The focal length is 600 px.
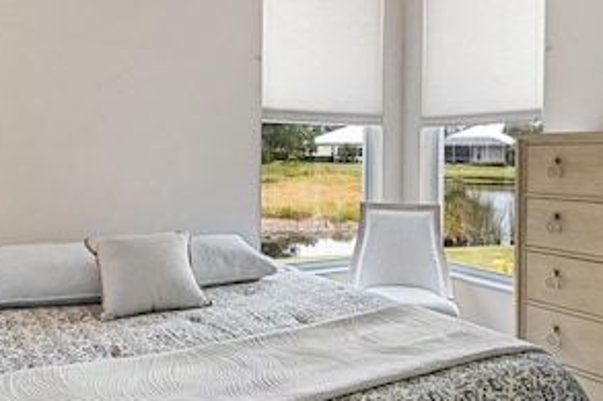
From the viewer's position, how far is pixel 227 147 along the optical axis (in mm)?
3285

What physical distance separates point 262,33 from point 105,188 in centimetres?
122

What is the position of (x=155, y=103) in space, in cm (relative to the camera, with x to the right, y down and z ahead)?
(-75, -50, 306)

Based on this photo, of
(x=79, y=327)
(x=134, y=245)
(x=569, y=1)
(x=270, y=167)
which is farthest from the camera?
(x=270, y=167)

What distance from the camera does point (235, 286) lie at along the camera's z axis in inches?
105

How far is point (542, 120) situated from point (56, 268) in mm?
2394

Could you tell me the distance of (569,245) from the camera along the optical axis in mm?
2433

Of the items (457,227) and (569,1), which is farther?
(457,227)

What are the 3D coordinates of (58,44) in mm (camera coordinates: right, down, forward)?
(-1149, -744, 2801)

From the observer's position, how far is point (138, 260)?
2347 millimetres

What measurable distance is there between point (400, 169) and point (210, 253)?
1671mm

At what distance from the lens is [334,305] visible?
2.29 meters

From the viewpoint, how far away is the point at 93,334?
197cm

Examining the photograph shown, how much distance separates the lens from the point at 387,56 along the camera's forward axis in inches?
151

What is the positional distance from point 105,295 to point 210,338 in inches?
21.1

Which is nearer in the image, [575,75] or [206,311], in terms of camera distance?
[206,311]

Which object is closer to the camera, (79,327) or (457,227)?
(79,327)

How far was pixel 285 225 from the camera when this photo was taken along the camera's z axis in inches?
143

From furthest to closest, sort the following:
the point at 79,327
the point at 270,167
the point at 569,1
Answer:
the point at 270,167 > the point at 569,1 > the point at 79,327

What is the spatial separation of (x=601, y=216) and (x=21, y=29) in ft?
8.55

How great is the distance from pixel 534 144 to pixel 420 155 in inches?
50.9

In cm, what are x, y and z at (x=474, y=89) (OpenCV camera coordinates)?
(99, -65, 343)

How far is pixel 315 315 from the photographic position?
218cm
